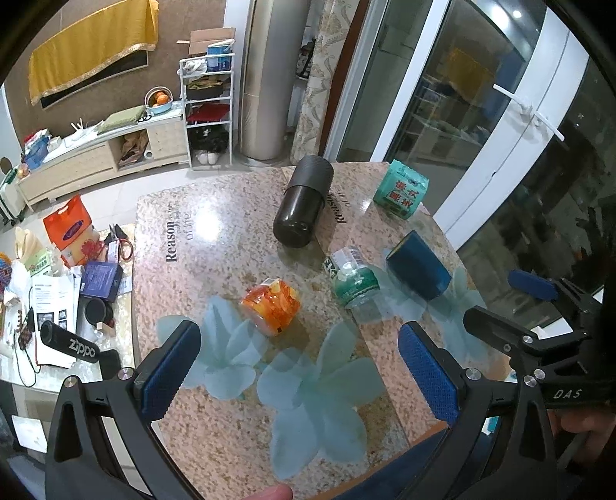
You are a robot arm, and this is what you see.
Operator: Suppose a radar at the camera lens pinged once. Would the echo off the teal tissue pack arrive after the echo off the orange jar?
Robot: Yes
Operator: From the camera's viewpoint, would 'go right of the black flask' be a good hint for finding the teal tissue pack?
Robot: Yes
Operator: Drawing a vertical line through the black flask, how many of the teal tissue pack and the black flask lie strictly to its right in the picture: one or none?
Robot: One
Operator: If a tool must reach the dark blue cup from the side not facing the orange jar, is that left or right, from the camera's view?
Robot: Right
Operator: If the orange jar were moved to the other side of the dark blue cup, which way would it travel in the picture, left or right?
Robot: Right
